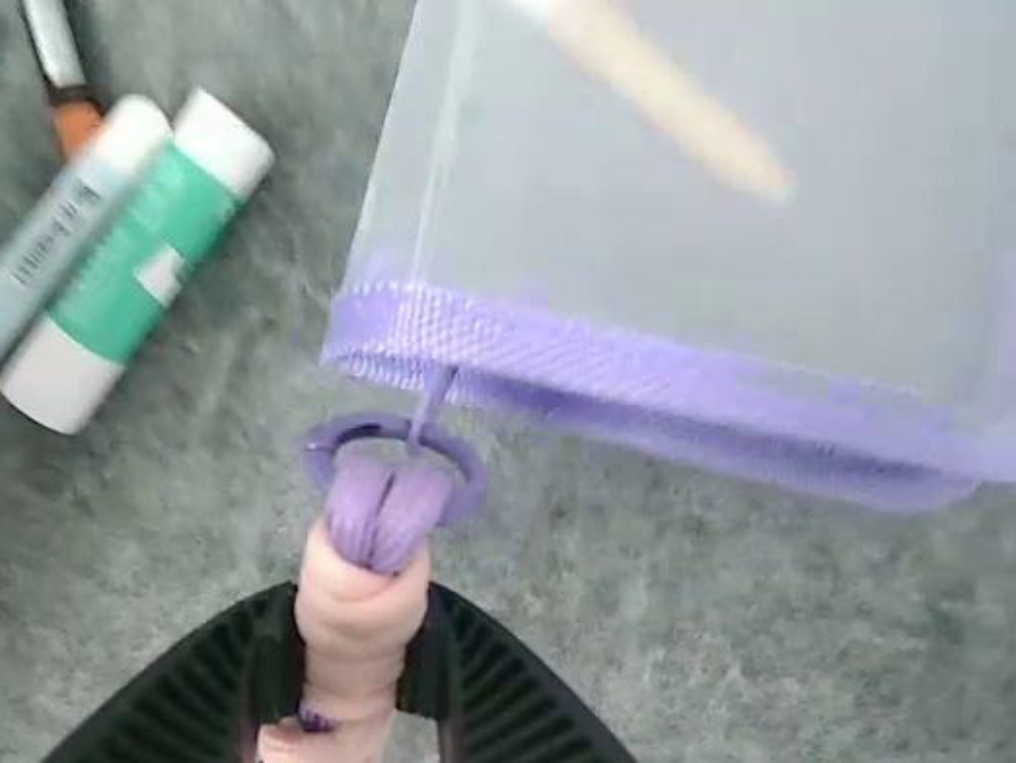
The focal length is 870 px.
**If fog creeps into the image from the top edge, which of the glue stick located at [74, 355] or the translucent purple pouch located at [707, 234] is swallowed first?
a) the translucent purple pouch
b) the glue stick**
a

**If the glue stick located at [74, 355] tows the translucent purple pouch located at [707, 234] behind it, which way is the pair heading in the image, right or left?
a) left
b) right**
a

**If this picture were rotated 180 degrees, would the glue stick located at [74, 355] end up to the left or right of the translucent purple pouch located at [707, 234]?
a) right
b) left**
a

